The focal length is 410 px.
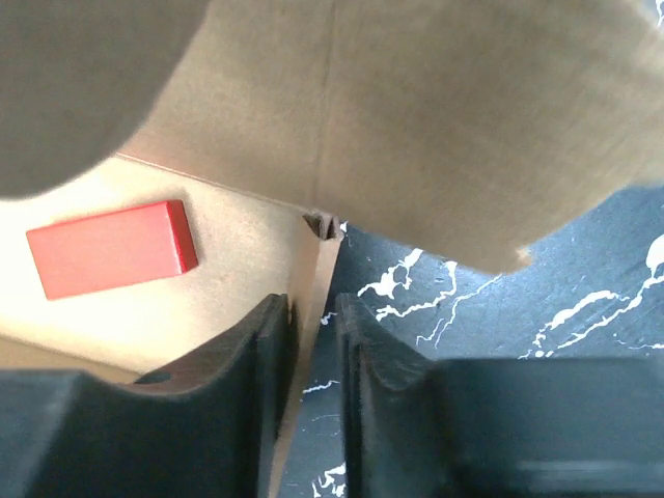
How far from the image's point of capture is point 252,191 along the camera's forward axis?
6.15 inches

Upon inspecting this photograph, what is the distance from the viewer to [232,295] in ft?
0.543

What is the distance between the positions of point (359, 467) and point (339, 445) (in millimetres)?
103

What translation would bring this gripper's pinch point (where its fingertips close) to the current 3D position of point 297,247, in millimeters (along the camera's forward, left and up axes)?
(11, 6, 19)

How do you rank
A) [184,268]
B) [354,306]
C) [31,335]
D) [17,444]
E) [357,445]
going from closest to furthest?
[17,444] < [357,445] < [354,306] < [184,268] < [31,335]

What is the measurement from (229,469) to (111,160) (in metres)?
0.134

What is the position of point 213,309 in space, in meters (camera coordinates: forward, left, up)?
(0.167, 0.049, -0.023)

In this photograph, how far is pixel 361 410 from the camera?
0.078 metres

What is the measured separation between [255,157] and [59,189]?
0.083m

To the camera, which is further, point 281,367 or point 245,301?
point 245,301

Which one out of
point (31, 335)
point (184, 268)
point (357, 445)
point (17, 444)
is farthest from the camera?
point (31, 335)

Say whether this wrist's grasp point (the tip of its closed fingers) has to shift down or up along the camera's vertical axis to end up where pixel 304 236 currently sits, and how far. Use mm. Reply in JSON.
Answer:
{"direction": "up", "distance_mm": 23}

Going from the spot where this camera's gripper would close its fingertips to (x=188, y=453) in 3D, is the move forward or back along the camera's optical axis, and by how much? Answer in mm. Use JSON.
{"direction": "back", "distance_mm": 95}

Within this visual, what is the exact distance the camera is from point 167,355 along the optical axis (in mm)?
173

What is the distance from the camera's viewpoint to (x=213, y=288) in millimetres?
165

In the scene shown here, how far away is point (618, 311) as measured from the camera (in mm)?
159

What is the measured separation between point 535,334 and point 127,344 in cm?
17.0

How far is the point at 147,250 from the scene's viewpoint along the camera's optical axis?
0.492 feet

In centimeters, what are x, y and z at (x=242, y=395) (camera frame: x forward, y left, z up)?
(7.2, 1.6, -2.5)

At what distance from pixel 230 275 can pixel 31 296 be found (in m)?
0.087

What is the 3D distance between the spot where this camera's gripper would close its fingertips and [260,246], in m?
0.030

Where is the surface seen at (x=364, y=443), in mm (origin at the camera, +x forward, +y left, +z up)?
(76, -6, -35)

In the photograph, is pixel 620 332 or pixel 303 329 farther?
pixel 620 332

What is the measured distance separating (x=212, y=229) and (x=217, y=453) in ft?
0.362

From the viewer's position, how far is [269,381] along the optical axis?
10.7cm

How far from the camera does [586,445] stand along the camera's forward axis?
0.099ft

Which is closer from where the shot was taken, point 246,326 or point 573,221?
point 246,326
